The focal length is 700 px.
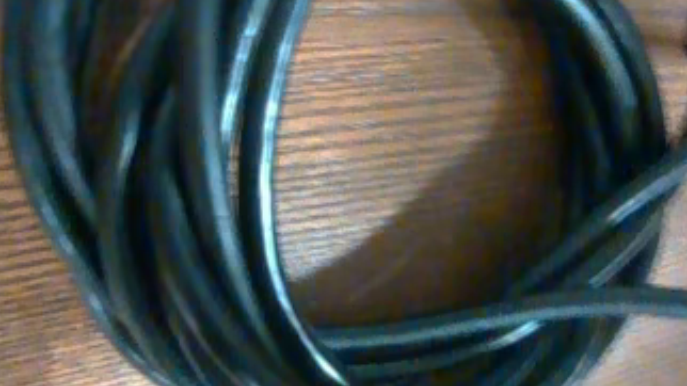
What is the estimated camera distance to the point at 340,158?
130 mm

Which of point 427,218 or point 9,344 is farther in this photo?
point 427,218

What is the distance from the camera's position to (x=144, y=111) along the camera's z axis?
0.099m

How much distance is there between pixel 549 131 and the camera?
0.504 feet

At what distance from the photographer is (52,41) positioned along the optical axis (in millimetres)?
96

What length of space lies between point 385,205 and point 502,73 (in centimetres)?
3.9

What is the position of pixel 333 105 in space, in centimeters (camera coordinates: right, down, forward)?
(-0.2, -1.6, 12.8)

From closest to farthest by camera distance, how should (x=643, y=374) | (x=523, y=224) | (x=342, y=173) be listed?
(x=342, y=173) < (x=523, y=224) < (x=643, y=374)

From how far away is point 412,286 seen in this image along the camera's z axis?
138 mm

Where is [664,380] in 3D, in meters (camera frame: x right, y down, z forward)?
(0.081, 0.047, 0.176)

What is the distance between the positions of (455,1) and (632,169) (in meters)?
0.051

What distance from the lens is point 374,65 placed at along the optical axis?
5.21 inches

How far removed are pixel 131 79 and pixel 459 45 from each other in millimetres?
70

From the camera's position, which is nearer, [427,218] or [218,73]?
[218,73]

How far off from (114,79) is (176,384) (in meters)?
0.049

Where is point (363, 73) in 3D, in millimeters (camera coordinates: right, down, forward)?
(4, -22, 131)

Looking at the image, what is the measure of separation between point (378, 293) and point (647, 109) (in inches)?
2.70

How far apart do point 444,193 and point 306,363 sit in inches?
1.98

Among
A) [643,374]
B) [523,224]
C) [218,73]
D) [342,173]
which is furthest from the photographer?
[643,374]

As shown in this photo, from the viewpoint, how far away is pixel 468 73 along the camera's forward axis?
0.469 feet

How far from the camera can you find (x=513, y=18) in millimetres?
148

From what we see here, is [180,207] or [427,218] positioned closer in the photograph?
[180,207]

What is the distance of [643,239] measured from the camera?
5.38 inches
